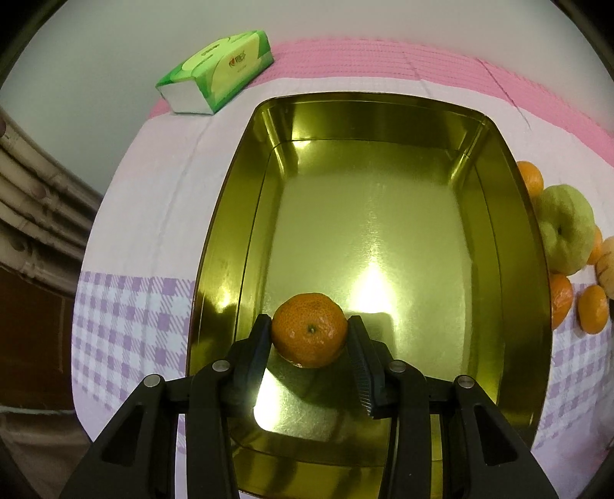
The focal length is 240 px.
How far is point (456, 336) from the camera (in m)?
0.12
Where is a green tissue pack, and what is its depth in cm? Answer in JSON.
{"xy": [214, 75], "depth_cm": 18.7}
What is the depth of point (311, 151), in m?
0.17
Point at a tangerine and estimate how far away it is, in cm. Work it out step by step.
Pixel: (310, 324)
Edge pixels: (271, 330), (347, 330)
Apparent size = 347 - 271 = 76 px
Actual size ≈ 3.6 cm
Depth = focal length * actual size / apparent size = 240 * 3.6 / 76 = 11.4 cm
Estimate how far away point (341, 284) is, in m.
0.14
